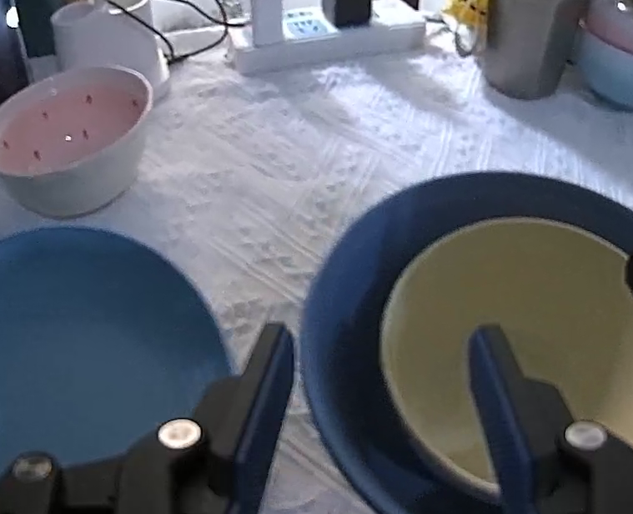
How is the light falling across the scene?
Bright light falls on the tablecloth toward the back, while the foreground is dimmer and in softer shade.
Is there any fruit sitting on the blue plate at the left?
No, it's empty.
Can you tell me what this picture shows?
A dark two-fingered gripper reaches over a table with a white textured cloth, holding blue dishware, a pale yellow bowl, a bowl with a pink interior, and a white power strip at the back.
What's the camera's distance to the pale yellow bowl @ (548, 325)?
Roughly 208 mm.
